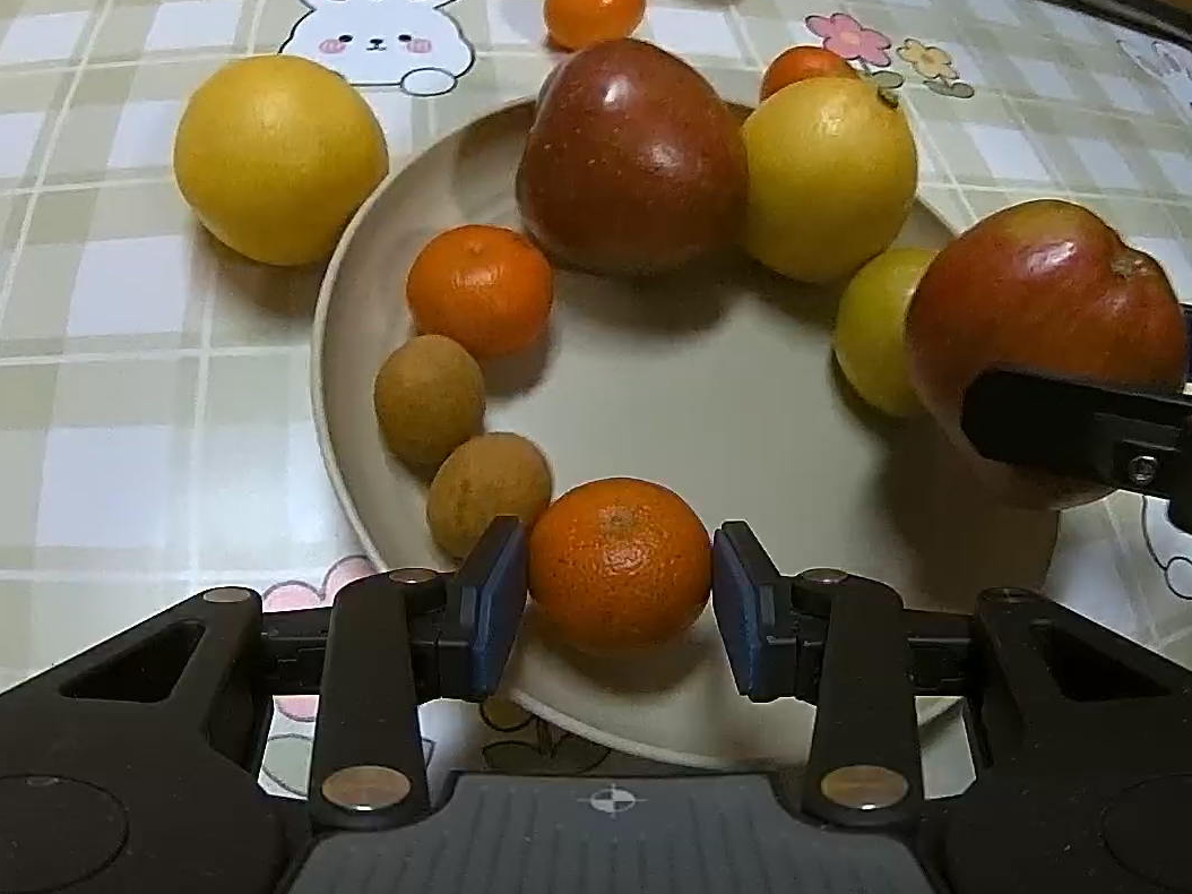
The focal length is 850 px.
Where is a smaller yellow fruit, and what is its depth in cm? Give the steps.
Pixel: (495, 473)
Edge pixels: (427, 518), (547, 462)
Size in pixels = √((547 - 427)² + (518 - 462)²) = 132 px
True size ≈ 2.7 cm
Depth = focal length · true size / size in pixels = 850 · 2.7 / 132 = 17.4 cm
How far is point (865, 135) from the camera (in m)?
0.206
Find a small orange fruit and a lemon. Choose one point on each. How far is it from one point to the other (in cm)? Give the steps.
Small orange fruit: at (476, 284), depth ≈ 18.9 cm
Lemon: at (829, 152), depth ≈ 20.7 cm
Gap across the image ≈ 9.3 cm
Depth gap = 20.7 - 18.9 = 1.8 cm
Distance = √(gap across the image² + depth gap²) = √(9.3² + 1.8²) = 9.5 cm
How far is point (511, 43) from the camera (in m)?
0.295
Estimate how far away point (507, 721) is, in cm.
16.4
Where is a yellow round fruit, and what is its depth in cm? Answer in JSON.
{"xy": [276, 146], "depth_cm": 18.5}
